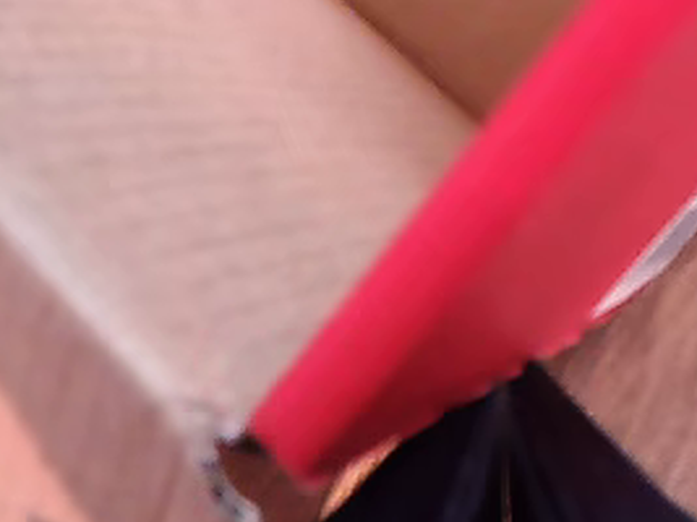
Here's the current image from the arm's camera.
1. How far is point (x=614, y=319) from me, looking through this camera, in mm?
Point (x=614, y=319) sits about 185 mm away.
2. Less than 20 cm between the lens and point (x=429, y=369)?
yes
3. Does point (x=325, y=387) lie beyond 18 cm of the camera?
no
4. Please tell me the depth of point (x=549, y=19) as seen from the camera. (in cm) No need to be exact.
Maybe 18 cm.
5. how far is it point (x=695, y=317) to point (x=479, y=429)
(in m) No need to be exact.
0.08 m
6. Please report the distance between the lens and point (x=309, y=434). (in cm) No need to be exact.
The camera is 9 cm from point (x=309, y=434).
